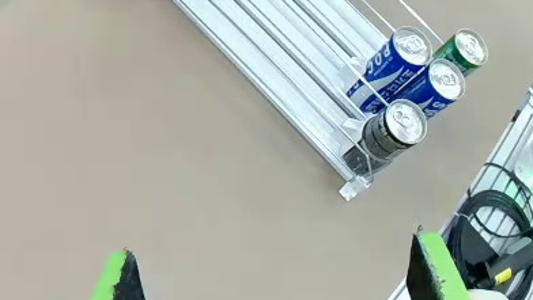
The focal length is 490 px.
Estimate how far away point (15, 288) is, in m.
0.459
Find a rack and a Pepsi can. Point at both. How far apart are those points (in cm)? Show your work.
Rack: pixel (276, 11), depth ≈ 67.6 cm
Pepsi can: pixel (407, 50), depth ≈ 52.9 cm
Gap across the image ≈ 15.3 cm
Depth gap = 67.6 - 52.9 = 14.7 cm
Total distance = √(gap across the image² + depth gap²) = √(15.3² + 14.7²) = 21.2 cm
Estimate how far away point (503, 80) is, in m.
0.757
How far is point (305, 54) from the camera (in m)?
0.658
